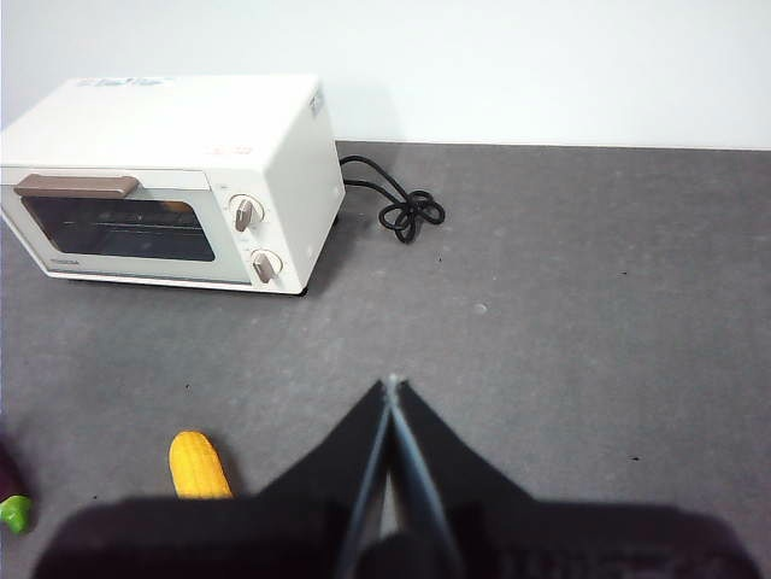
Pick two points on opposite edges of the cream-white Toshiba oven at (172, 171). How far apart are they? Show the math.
Real size ≈ 27.1 cm
Edges: (172, 77), (172, 285)
Apparent size = 285 − 77 = 208 px
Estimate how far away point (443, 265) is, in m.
0.713
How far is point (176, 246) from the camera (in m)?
0.661
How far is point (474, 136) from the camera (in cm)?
91.4
